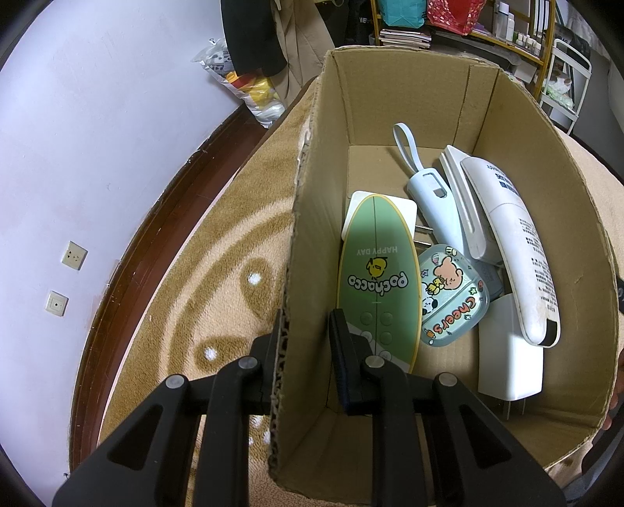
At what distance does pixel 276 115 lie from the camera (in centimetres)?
90.4

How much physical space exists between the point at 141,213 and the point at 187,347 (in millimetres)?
871

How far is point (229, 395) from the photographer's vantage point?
0.061 m

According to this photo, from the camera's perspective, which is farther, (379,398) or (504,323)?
(504,323)

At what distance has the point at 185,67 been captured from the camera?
61.7 centimetres

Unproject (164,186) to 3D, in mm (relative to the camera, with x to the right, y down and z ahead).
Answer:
(-602, -285, 846)

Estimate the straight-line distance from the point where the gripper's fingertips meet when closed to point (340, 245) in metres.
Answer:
0.053

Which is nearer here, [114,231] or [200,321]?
[200,321]

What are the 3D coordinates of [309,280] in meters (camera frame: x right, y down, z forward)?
(0.000, 0.010, 0.090)

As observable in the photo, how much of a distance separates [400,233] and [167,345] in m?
0.225

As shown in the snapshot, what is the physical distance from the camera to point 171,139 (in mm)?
766

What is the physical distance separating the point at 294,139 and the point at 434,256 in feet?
0.772

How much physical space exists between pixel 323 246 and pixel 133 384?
25.5cm

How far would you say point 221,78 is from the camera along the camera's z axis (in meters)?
0.692

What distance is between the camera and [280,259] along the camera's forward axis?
204mm

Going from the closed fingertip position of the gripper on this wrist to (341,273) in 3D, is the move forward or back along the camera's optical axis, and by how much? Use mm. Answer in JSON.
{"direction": "forward", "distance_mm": 24}

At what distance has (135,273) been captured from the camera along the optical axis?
2.758 ft

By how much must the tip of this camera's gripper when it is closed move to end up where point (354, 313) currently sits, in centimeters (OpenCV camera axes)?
(2.8, 0.2, 1.5)

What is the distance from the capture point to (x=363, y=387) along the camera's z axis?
2.74 inches

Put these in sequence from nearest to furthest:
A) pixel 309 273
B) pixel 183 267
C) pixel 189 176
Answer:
1. pixel 309 273
2. pixel 183 267
3. pixel 189 176

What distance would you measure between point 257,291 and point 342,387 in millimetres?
137

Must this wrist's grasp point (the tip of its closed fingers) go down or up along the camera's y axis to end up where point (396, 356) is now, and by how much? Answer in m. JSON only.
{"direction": "down", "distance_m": 0.026}

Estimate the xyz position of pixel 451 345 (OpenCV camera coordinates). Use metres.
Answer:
(0.097, 0.062, 0.135)

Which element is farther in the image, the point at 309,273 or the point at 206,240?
the point at 206,240

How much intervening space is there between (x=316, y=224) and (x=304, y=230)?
1.5cm

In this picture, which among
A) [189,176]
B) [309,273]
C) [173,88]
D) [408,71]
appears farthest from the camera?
[189,176]

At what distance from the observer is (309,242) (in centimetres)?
8.9
